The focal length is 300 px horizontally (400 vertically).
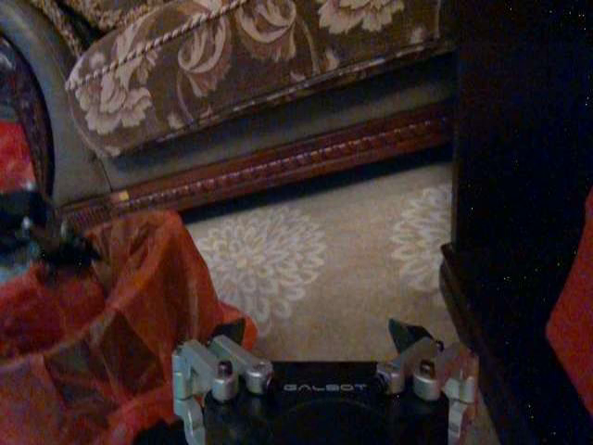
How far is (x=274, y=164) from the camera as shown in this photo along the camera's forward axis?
33.47 inches

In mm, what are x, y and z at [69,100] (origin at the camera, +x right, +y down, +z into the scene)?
(-577, -240, 750)

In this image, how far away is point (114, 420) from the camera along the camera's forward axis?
30.8cm

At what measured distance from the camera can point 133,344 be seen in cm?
31.3

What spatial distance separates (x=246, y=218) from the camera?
96.0 cm

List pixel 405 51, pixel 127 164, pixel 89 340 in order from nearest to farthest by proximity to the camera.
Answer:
pixel 89 340 → pixel 405 51 → pixel 127 164

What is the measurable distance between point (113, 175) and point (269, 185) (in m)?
0.467

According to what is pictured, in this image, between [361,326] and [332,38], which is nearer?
[361,326]

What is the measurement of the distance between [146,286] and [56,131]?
77.1cm

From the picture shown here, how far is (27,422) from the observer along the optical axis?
0.288 meters

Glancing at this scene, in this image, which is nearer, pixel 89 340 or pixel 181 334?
pixel 89 340

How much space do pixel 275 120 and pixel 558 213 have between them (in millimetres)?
613

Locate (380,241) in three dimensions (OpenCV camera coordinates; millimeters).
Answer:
(191, 24, 715)

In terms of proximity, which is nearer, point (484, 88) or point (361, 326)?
point (484, 88)

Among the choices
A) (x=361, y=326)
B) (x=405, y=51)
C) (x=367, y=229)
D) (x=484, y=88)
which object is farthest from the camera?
(x=367, y=229)

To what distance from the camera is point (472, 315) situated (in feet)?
1.420

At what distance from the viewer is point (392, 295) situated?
0.593m

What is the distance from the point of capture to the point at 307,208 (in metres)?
0.909

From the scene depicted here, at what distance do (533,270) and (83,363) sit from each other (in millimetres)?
591

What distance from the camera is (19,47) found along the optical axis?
0.764 meters

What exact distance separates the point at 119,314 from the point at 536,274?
1.821 ft

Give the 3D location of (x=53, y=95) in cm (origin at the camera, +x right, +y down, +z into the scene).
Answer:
(-66.2, -26.6, 80.2)

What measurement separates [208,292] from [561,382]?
42.2 centimetres
